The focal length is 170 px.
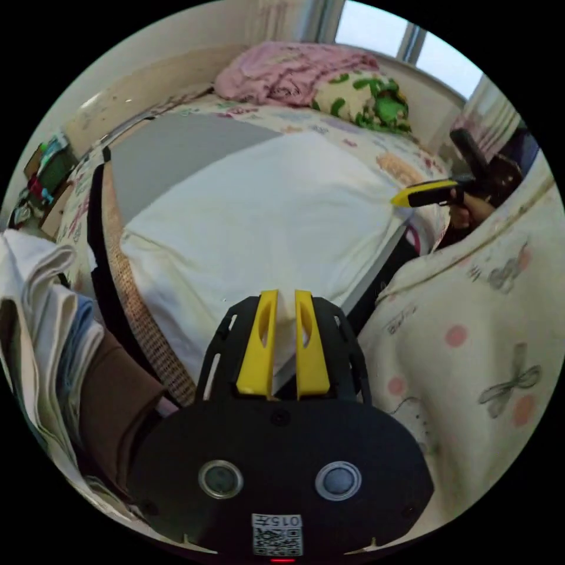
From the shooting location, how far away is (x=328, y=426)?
4.3 cm

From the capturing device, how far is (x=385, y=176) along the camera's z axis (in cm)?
45.9

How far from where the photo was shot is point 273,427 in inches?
1.70

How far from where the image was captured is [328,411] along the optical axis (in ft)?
0.16

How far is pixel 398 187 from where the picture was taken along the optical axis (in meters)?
0.45

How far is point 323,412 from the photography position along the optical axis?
4.8 centimetres

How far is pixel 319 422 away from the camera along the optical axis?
44 mm

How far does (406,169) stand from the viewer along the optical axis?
0.51 meters
